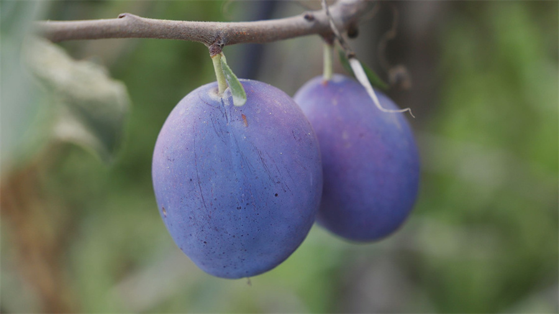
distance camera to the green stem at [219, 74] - 15.0 centimetres.
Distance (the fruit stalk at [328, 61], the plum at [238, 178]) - 5.9 centimetres.
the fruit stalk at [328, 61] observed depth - 19.6 centimetres.
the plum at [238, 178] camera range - 15.0 centimetres.
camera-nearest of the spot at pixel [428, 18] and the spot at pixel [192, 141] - The spot at pixel [192, 141].
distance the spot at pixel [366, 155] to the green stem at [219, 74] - 5.2 centimetres.
